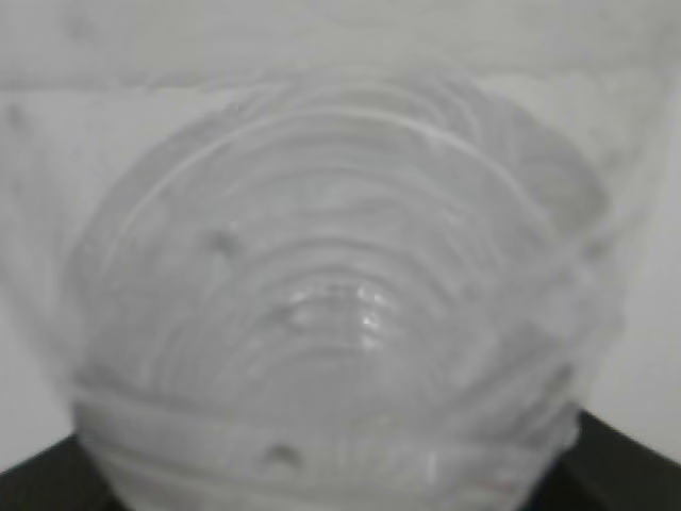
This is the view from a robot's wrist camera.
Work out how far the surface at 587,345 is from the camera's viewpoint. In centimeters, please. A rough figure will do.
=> I'd estimate 21 centimeters.
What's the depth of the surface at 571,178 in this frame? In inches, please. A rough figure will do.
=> I'd say 12 inches.
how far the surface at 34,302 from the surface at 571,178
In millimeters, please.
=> That's roughly 303 millimeters.
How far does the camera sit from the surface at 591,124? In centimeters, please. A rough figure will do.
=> 33 centimeters, roughly.
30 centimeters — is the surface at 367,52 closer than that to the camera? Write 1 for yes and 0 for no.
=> 0
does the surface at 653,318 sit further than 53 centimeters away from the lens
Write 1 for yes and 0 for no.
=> 0
